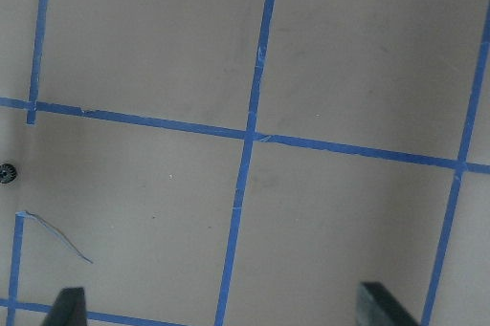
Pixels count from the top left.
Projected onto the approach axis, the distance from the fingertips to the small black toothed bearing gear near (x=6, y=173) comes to 34.4 centimeters.
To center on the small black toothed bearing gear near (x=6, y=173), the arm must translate left.
